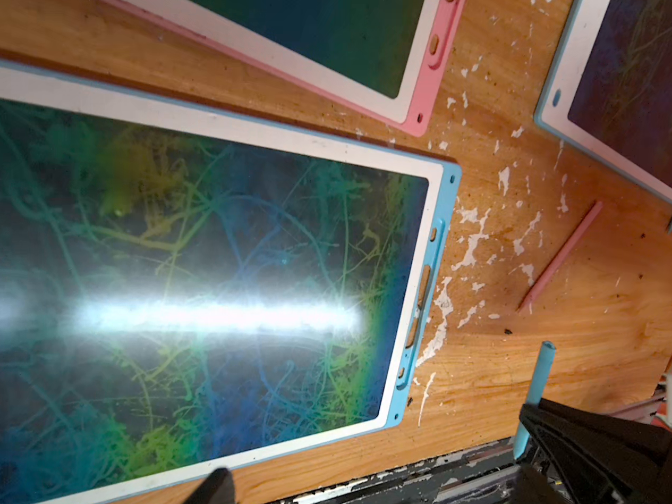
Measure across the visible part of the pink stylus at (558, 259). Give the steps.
Real size ~ 11.5 cm
Opposite edges: (522, 308), (601, 201)
Size in pixels = sqrt((601 - 522)**2 + (308 - 201)**2) = 133 px
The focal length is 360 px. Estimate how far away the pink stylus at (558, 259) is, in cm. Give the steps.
Depth = focal length * real size / size in pixels = 360 * 11.5 / 133 = 31.1 cm
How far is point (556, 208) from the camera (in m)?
0.296
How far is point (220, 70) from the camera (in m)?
0.149
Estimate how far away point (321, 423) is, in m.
0.245
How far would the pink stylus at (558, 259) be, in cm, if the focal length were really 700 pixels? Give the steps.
Depth = focal length * real size / size in pixels = 700 * 11.5 / 133 = 60.5 cm
